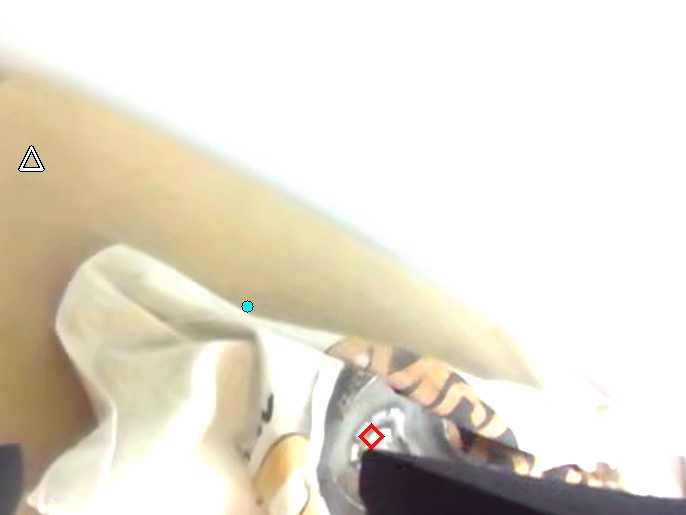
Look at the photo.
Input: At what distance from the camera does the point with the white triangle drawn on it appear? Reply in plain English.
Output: That's 41.5 cm.
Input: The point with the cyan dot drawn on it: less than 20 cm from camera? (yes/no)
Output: No.
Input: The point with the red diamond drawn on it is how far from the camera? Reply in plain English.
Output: It's about 36.5 cm away.
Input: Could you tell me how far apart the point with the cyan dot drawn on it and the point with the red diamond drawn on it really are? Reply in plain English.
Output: That's roughly 14.2 cm.
